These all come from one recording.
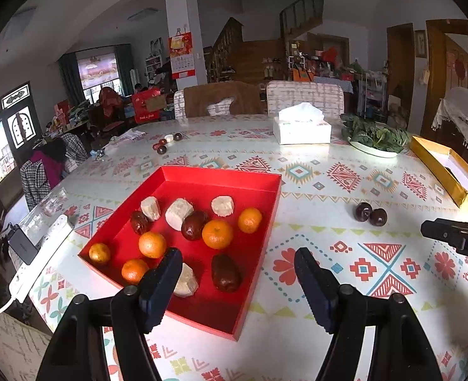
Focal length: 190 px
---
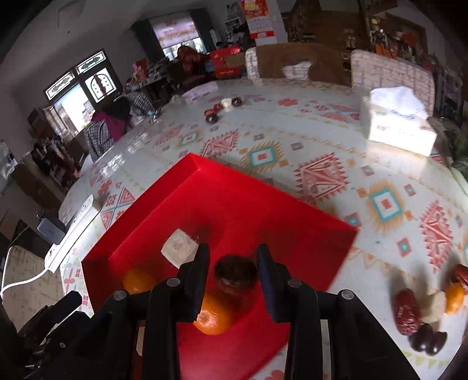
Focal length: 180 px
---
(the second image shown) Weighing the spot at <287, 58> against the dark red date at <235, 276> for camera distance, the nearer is the dark red date at <235, 276>.
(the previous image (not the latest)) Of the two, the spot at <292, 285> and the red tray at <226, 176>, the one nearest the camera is the spot at <292, 285>.
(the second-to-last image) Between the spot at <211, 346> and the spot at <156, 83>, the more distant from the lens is the spot at <156, 83>.
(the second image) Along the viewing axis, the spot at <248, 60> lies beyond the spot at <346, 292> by 0.6 m.
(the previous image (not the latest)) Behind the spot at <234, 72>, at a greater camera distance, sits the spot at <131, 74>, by 1.7 m.
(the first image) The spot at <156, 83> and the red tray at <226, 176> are 3.0 m apart.
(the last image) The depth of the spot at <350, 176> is 0.2 m.
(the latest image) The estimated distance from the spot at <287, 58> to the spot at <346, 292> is 0.9 m.
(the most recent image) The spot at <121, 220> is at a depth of 0.2 m.
